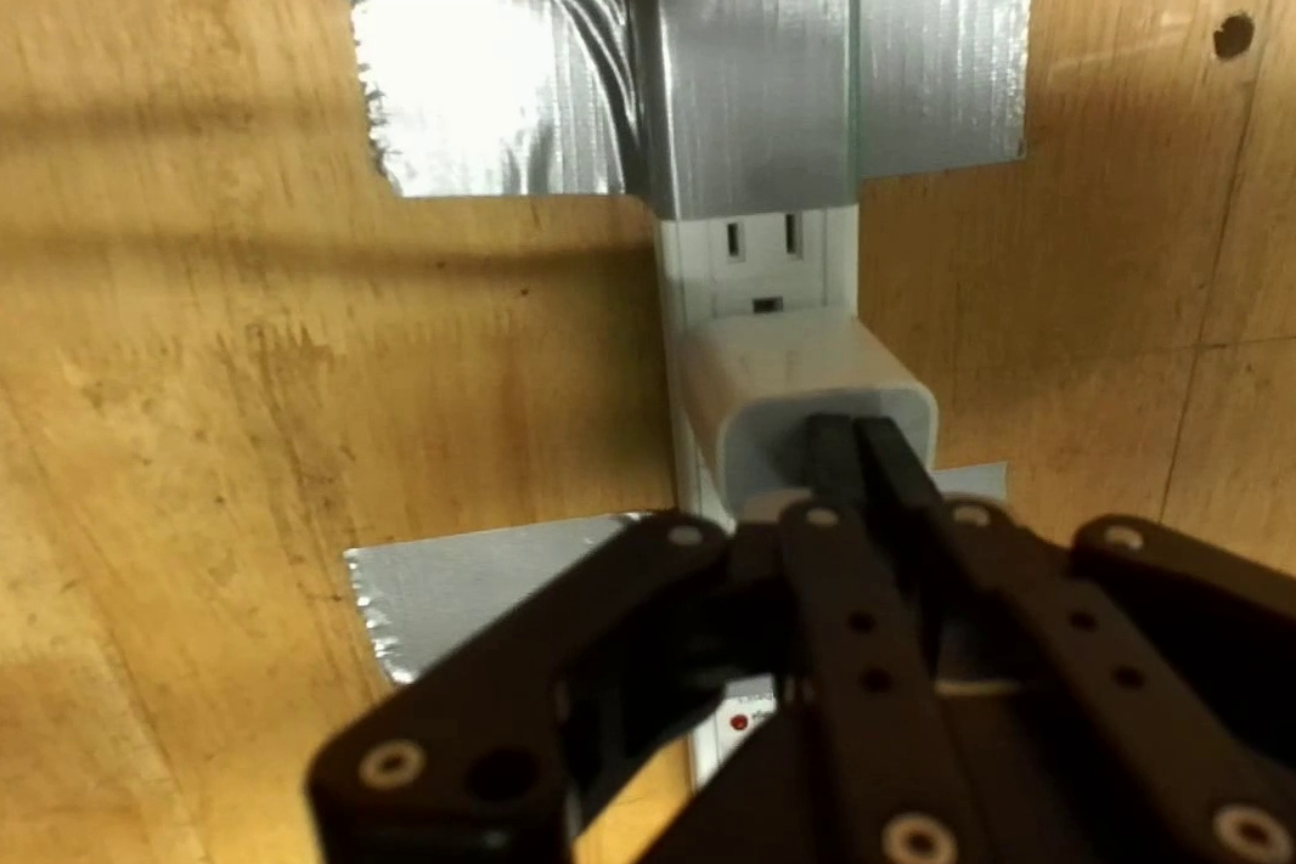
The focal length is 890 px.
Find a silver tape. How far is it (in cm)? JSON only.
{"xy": [670, 101], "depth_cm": 18.1}
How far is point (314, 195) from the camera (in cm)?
20.5
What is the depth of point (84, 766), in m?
0.263
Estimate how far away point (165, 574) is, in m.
0.240
